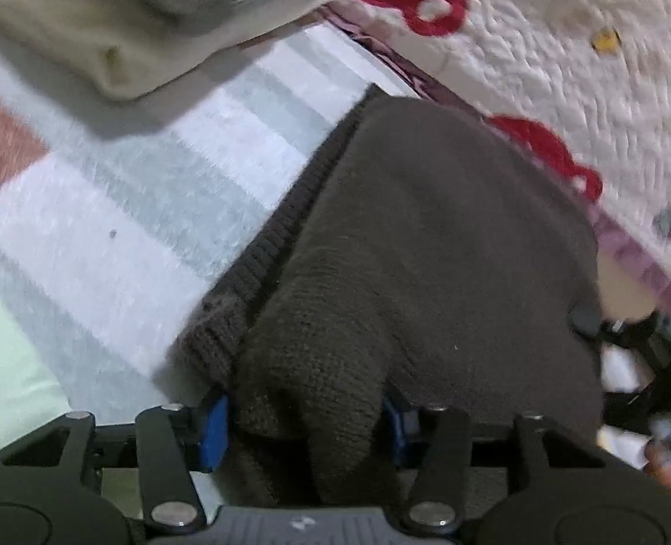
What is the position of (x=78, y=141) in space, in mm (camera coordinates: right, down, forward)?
(-113, -60, 168)

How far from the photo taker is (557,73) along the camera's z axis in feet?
1.508

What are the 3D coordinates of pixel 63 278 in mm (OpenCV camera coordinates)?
(-98, 1, 139)

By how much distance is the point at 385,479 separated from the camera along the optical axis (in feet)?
0.379

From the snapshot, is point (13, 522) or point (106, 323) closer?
point (13, 522)

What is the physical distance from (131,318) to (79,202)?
0.176 ft

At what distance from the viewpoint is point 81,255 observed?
0.148 metres

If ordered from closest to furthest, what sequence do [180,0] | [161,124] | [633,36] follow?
[180,0] < [161,124] < [633,36]

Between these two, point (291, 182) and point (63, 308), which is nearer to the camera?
point (63, 308)

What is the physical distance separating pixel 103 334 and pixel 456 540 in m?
0.134

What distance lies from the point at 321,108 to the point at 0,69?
0.761ft

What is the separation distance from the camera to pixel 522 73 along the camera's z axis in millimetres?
474

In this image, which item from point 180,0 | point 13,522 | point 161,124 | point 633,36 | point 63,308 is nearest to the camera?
point 13,522

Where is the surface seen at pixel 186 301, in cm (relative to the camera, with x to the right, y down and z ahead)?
(-6.0, 1.1, 17.3)

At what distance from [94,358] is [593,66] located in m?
0.583

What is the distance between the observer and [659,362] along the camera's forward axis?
0.227m

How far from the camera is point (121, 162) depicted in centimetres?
18.0

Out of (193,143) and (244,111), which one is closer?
(193,143)

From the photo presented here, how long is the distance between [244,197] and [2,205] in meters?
0.121

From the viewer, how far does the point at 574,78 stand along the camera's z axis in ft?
1.499

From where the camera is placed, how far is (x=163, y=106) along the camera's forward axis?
0.214 metres

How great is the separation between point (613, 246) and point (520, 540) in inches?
25.11

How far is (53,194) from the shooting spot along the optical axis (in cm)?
14.9
